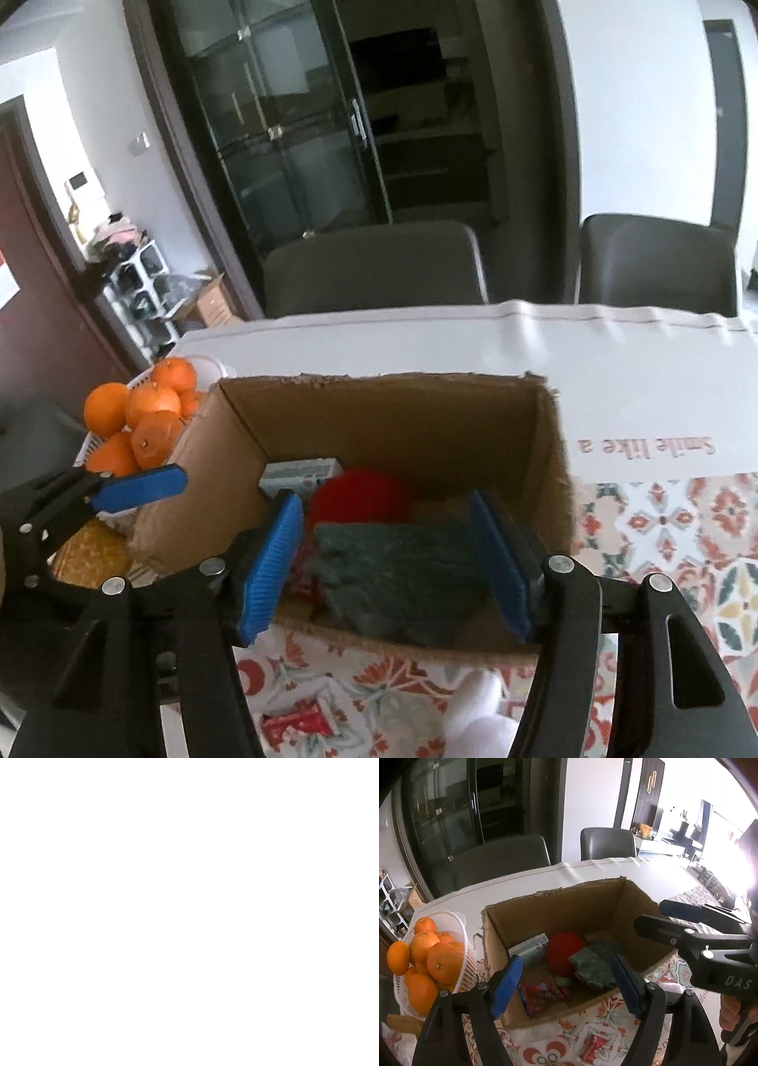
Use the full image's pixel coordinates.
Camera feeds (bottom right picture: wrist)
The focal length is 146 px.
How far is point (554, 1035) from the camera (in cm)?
19.2
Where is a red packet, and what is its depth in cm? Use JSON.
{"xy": [542, 993], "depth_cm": 21.5}
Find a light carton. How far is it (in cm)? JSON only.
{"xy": [530, 948], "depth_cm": 22.8}
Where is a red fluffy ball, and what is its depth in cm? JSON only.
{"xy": [565, 952], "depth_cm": 21.4}
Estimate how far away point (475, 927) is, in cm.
32.2
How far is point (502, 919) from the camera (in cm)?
18.9
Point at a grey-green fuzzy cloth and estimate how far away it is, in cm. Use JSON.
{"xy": [593, 967], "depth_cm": 19.8}
